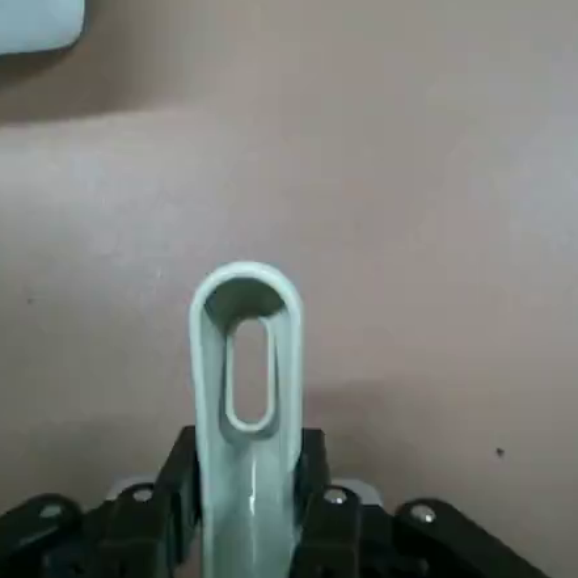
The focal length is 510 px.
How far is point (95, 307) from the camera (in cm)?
24.4
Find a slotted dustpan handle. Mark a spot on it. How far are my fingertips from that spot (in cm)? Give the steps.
Where the fingertips would meet: pixel (254, 455), depth ≈ 15.6 cm
Slotted dustpan handle: pixel (248, 459), depth ≈ 15.1 cm
Forward = object depth − fingertip depth = 15.1 − 15.6 = -0.5 cm
Right of the fingertips ≈ -0.2 cm
Down from the fingertips ≈ 0.0 cm
Total distance = √(forward² + right² + down²) = √((-0.5)² + (-0.2)² + 0.0²) = 0.5 cm
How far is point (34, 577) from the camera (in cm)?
9.7
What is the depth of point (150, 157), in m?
0.258
